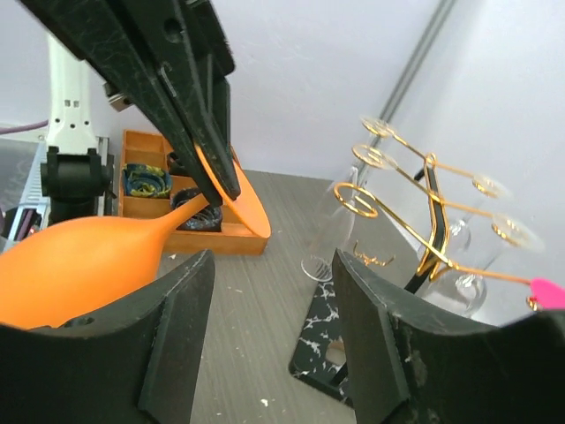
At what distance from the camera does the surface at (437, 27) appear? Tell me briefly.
The surface at (437, 27) sits 86.4 centimeters from the camera.
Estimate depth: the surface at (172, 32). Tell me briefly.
Seen from the camera, the surface at (172, 32) lies at a depth of 14.8 centimeters.
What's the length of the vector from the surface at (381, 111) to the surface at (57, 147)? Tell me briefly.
A string stretched from the surface at (381, 111) to the surface at (57, 147) would measure 83.1 centimeters.
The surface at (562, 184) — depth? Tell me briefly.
In camera coordinates, the surface at (562, 184) has a depth of 62.2 centimeters.
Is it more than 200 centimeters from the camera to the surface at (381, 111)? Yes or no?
no
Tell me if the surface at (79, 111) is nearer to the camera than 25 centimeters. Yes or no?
no
